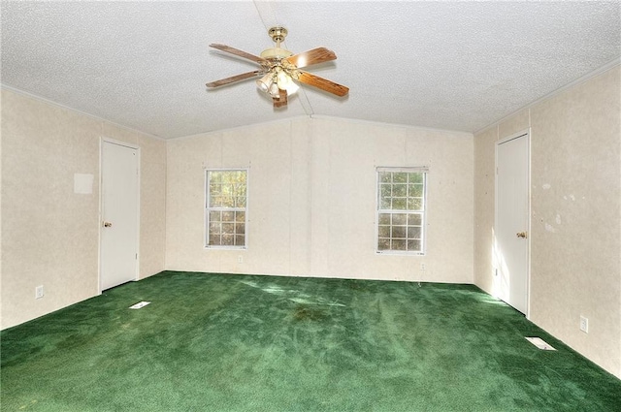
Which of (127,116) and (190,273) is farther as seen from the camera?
(190,273)

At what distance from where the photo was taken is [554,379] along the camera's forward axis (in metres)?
2.18

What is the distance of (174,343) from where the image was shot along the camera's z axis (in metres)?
2.65

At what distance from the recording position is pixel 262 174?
5195 millimetres

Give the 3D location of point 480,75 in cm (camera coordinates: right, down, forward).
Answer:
(162, -124, 278)

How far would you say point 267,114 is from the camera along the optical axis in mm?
4746

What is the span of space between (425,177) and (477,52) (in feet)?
8.78

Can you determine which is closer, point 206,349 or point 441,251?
point 206,349

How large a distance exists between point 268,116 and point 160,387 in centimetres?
395

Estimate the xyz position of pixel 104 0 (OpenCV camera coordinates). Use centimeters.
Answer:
(-131, -130, 185)

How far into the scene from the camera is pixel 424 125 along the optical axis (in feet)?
15.4

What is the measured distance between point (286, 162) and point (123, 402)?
154 inches

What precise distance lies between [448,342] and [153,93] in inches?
161

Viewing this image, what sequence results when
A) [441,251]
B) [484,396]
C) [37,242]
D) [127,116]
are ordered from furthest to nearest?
[441,251], [127,116], [37,242], [484,396]

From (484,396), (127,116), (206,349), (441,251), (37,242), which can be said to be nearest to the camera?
(484,396)

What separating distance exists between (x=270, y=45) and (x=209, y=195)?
3424 mm

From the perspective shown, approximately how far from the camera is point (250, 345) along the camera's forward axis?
2.63 metres

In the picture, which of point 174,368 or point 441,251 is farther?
point 441,251

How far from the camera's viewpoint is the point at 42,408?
182 centimetres

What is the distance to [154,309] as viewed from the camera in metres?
3.48

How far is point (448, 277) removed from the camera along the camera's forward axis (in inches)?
190

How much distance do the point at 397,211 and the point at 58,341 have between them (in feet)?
14.9

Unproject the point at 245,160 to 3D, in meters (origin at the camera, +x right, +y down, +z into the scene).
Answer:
(-1.18, -0.82, 5.25)
